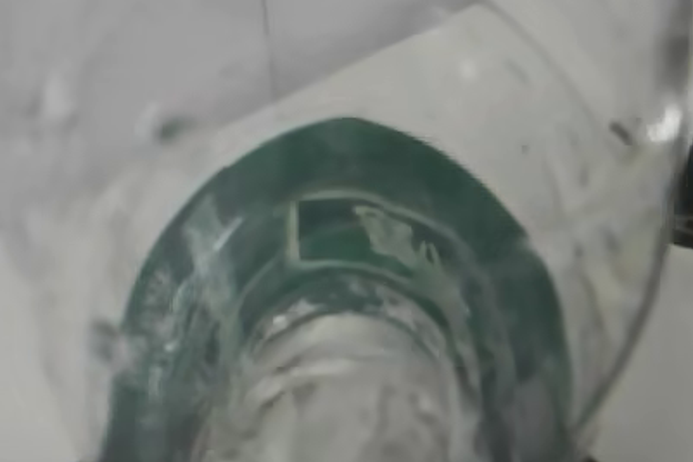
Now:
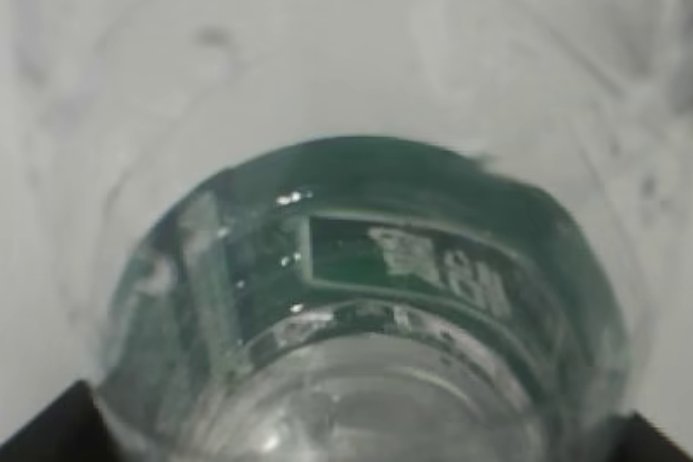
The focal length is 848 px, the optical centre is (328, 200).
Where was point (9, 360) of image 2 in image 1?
out of view
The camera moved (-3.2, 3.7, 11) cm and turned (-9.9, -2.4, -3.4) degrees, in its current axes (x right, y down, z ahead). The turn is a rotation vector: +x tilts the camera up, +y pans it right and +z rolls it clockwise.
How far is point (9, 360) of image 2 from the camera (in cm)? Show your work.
In image 1: out of view, so can't triangulate
Depth ≈ 19.7 cm
